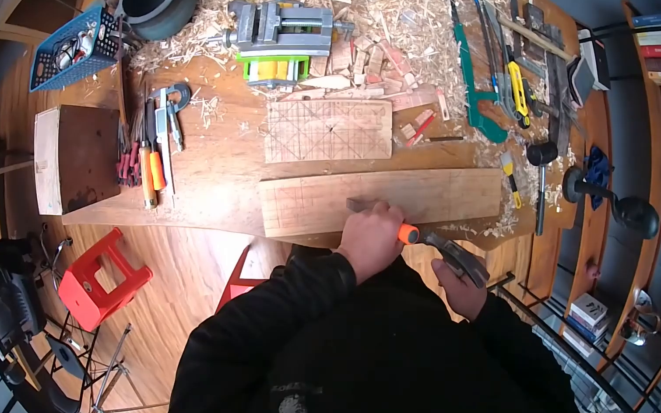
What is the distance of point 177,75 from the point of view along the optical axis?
0.458m

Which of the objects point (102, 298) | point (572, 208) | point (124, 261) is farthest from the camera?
point (124, 261)

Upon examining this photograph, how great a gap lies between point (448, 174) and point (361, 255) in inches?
12.24

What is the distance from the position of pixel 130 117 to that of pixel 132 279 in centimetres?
106.2

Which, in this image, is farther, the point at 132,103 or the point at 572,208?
the point at 572,208

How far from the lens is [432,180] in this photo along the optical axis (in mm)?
542

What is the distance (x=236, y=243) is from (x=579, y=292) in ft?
6.297

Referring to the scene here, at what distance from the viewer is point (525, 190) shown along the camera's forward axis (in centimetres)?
57.6

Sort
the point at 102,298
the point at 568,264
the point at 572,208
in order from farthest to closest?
the point at 568,264
the point at 102,298
the point at 572,208

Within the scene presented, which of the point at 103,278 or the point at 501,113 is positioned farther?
the point at 103,278

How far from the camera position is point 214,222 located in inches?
21.09

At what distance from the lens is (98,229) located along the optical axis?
1.252 metres

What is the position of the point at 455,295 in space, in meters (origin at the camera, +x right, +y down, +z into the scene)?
(0.169, 0.120, 0.324)

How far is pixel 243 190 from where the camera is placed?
1.725ft

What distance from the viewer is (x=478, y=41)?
0.478 m

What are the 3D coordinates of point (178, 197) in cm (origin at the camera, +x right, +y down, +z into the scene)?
(-32.7, -2.2, 51.5)

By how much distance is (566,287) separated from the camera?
48.51 inches

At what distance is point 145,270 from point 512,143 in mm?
1757

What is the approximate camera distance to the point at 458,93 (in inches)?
19.69

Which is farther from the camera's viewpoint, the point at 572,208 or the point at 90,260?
the point at 90,260

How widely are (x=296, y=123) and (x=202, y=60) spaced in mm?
255

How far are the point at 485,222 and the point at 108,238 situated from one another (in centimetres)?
165.0

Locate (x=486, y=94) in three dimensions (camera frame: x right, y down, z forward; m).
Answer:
(0.354, -0.261, 0.505)
